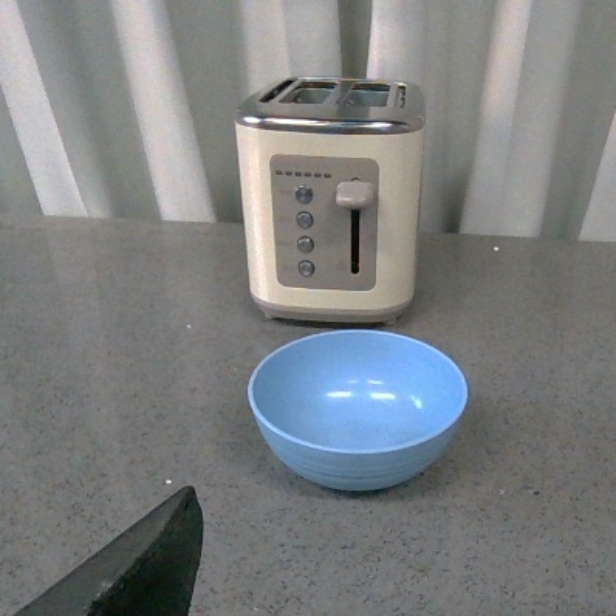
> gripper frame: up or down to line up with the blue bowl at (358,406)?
down
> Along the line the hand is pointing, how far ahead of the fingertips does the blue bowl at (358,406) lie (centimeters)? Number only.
29.6
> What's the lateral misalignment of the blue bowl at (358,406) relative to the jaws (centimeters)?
3.5 to the left
